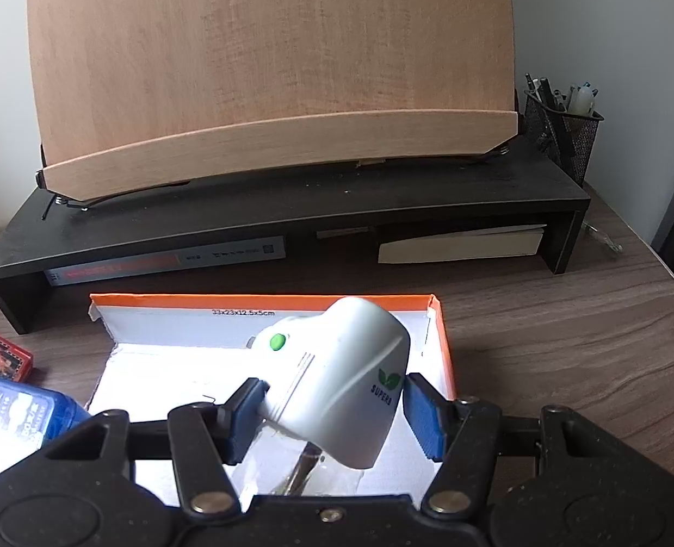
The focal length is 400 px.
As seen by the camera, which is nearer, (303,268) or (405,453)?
(405,453)

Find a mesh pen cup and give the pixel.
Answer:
(562, 129)

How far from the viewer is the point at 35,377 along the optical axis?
249mm

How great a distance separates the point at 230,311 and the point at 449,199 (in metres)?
0.160

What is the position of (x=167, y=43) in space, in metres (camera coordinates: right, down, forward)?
(-0.123, -0.169, 0.244)

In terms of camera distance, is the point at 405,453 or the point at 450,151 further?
the point at 450,151

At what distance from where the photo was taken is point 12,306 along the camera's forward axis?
266 mm

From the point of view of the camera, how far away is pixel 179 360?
0.259 m

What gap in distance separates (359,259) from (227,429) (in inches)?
9.73

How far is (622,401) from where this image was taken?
0.717ft

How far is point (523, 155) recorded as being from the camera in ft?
1.025

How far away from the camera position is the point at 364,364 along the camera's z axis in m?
0.123

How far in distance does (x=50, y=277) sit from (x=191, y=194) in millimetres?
182

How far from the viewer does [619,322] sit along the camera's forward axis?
0.886 ft

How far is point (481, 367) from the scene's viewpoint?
0.252 meters

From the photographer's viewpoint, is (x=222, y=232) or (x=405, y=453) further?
(x=222, y=232)

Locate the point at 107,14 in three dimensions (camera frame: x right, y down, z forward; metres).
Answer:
(-0.172, -0.198, 0.223)

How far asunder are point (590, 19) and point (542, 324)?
40.2cm
